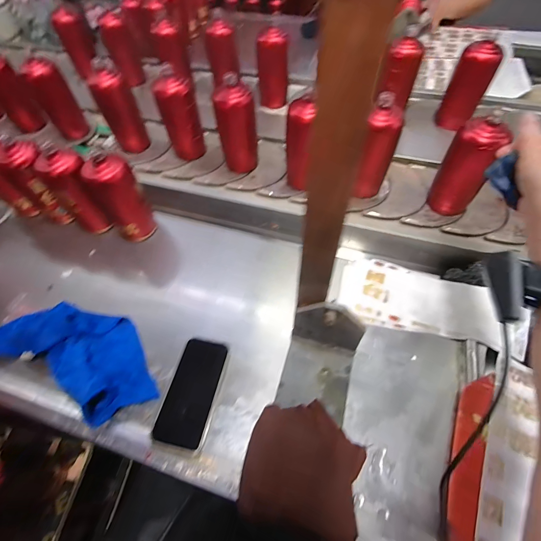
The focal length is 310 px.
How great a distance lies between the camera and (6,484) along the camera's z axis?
0.601m

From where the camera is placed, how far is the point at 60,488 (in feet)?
1.756

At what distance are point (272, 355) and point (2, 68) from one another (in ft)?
2.980

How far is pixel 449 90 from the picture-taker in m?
0.701

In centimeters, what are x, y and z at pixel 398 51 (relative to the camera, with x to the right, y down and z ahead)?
(27.4, -46.9, 65.9)

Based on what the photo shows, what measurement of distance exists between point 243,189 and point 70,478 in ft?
2.095

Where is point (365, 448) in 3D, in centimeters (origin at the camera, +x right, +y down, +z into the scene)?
(12.8, 24.1, 41.8)

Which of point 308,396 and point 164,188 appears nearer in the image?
point 308,396

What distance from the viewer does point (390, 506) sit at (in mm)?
383

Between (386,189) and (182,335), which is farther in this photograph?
(386,189)

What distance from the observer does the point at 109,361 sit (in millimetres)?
494

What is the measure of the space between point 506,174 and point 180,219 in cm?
60.8

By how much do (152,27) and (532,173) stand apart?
867 mm

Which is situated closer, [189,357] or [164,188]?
[189,357]

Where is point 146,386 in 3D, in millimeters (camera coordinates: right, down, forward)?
(-191, 178, 473)

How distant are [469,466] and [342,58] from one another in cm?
48.1

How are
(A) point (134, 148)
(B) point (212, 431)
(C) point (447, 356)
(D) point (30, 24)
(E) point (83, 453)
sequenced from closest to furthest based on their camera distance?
(B) point (212, 431) < (C) point (447, 356) < (E) point (83, 453) < (A) point (134, 148) < (D) point (30, 24)

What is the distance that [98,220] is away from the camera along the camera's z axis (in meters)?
0.626

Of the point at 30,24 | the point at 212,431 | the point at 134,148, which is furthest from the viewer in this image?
the point at 30,24

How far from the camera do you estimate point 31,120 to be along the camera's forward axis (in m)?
0.830

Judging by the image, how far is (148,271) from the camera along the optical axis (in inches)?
29.05

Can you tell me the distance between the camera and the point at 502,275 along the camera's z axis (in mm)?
311

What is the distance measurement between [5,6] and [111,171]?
1257 mm
